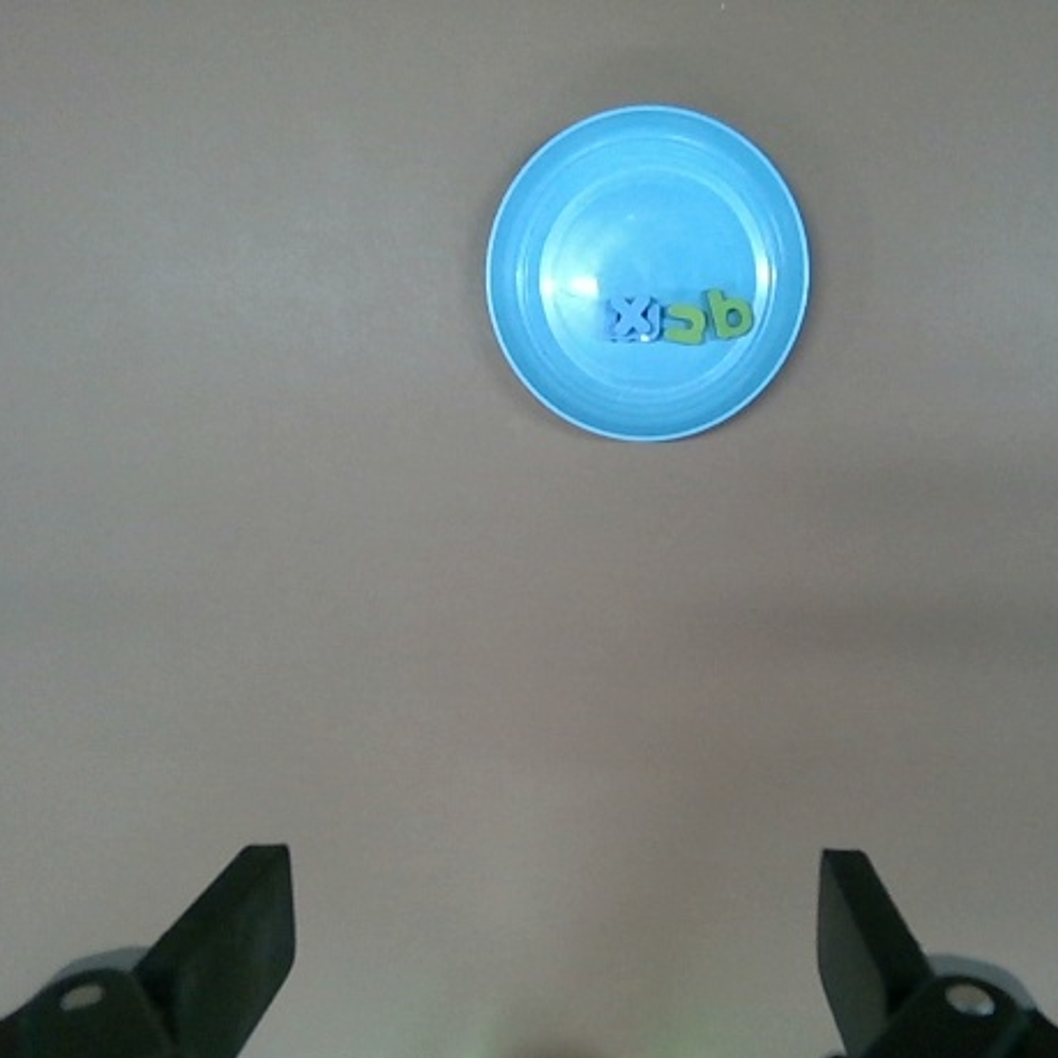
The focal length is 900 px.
Give me the width of the blue plate @ (646, 254), please.
Options: 40.4 cm | 19.8 cm | 4.7 cm | 9.7 cm
19.8 cm
